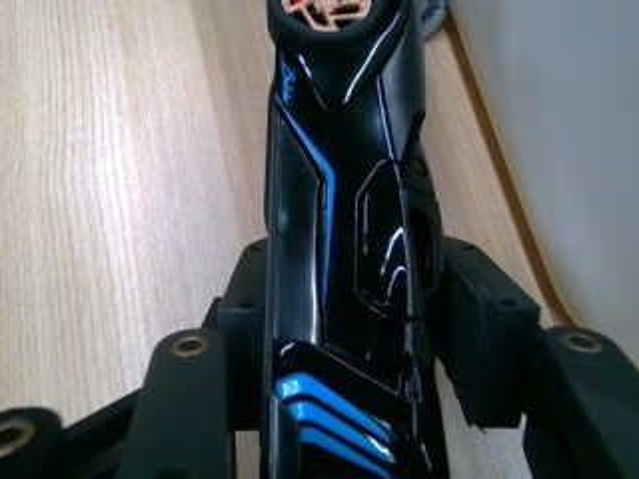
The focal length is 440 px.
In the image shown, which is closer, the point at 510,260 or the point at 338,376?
the point at 338,376

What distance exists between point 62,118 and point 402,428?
141 millimetres

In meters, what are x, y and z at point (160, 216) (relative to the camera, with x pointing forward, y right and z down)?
(0.134, -0.049, -0.007)

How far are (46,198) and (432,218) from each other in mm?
117

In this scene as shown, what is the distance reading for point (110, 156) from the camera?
139 mm

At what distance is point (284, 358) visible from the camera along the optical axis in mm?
71

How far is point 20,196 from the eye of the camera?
0.434 feet

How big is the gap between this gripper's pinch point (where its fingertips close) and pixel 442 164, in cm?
5.9

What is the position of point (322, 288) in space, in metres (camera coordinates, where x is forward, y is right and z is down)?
(0.073, 0.001, 0.008)

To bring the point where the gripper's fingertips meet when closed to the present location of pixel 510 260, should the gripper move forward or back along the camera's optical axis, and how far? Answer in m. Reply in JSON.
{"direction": "forward", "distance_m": 0.026}

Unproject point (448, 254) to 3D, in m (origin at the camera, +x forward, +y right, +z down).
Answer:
(0.090, 0.027, 0.003)

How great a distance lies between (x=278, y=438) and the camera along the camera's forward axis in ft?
0.224

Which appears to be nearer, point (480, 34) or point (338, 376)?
point (338, 376)

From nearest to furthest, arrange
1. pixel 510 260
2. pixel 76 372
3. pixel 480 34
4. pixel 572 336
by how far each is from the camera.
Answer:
pixel 572 336 → pixel 76 372 → pixel 510 260 → pixel 480 34

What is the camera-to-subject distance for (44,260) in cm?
12.6

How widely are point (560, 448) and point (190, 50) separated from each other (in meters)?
0.158

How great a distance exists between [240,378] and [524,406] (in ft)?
0.157

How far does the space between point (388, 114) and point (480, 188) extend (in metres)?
0.081

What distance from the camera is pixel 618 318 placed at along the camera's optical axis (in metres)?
0.135

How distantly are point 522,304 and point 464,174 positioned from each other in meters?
0.085

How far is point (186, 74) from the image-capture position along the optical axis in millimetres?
152

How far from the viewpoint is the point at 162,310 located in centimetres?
12.4

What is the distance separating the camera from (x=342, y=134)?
0.252 feet

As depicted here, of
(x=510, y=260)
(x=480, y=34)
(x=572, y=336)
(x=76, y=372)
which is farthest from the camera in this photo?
(x=480, y=34)

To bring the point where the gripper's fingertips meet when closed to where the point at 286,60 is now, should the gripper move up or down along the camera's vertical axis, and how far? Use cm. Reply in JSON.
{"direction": "up", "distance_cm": 3.9}

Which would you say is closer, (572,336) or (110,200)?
(572,336)

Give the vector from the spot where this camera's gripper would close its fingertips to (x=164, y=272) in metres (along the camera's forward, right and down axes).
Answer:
(0.016, -0.055, 0.003)
